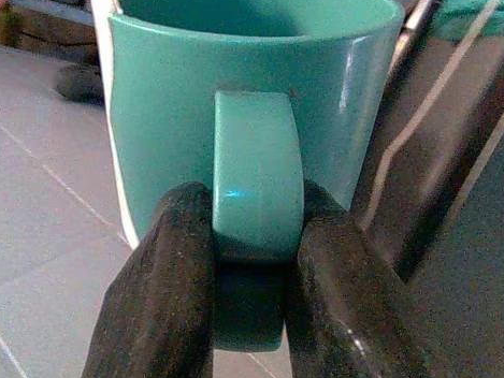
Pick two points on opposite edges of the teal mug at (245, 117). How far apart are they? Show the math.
Physical span ≈ 7.3 cm
Endpoints: (106, 97), (370, 135)
Apparent span = sqrt((370 - 106)^2 + (135 - 97)^2) = 267 px
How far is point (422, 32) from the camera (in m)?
0.767
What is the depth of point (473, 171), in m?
0.661
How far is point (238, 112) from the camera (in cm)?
8.5
